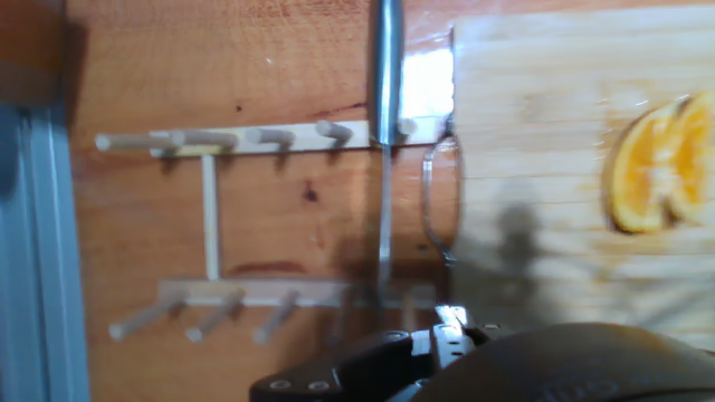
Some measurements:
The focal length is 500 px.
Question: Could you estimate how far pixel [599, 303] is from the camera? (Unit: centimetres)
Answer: 36.8 cm or so.

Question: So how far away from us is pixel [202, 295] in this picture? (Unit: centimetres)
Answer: Close to 38.7 cm.

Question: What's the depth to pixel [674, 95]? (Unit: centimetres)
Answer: About 34.7 cm from the camera.

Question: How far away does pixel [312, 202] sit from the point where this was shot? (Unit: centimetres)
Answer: Approximately 39.2 cm.

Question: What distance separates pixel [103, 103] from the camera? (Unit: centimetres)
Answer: About 39.6 cm.

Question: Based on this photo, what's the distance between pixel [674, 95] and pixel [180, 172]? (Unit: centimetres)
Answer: Estimated: 36.3 cm.

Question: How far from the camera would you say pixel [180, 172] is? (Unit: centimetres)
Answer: I'd estimate 39.7 cm.

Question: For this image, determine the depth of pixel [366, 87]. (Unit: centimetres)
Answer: 37.9 cm.

